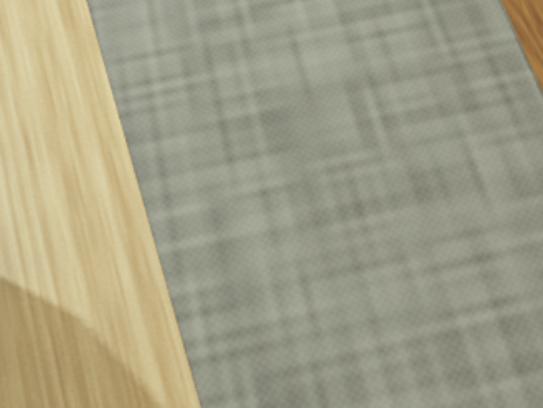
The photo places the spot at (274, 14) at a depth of 211 mm.
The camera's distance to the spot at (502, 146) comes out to 191 mm.
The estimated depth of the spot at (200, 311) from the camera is 177 mm.
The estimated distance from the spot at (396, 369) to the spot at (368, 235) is 33 mm.
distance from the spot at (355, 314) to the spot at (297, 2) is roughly 95 mm
